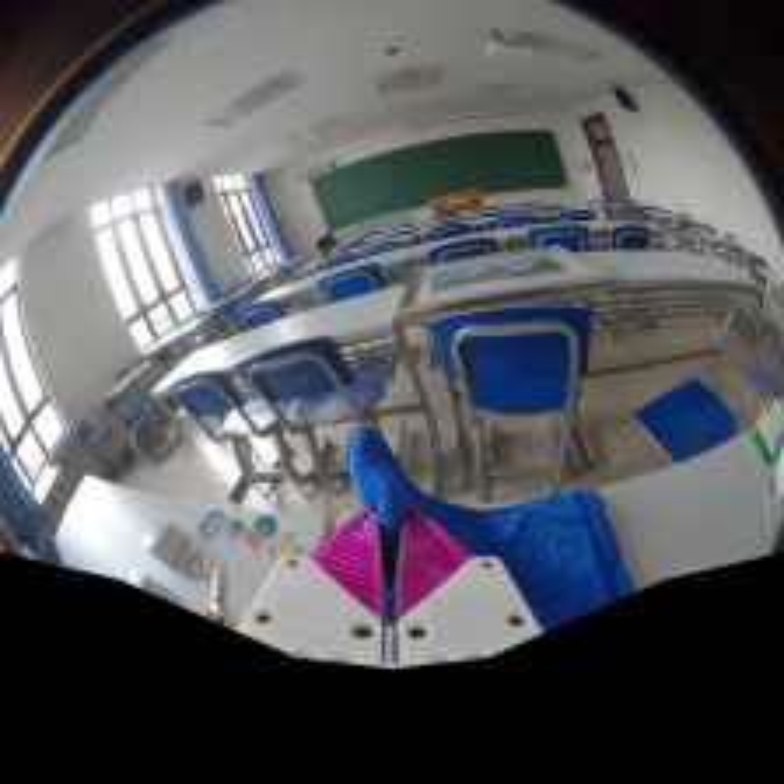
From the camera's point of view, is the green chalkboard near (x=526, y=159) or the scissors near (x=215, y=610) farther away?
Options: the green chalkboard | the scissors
the green chalkboard
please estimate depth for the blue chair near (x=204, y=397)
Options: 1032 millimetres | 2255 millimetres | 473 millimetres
1032 millimetres
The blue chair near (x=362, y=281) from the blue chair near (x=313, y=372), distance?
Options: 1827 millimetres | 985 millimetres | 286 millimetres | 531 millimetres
985 millimetres
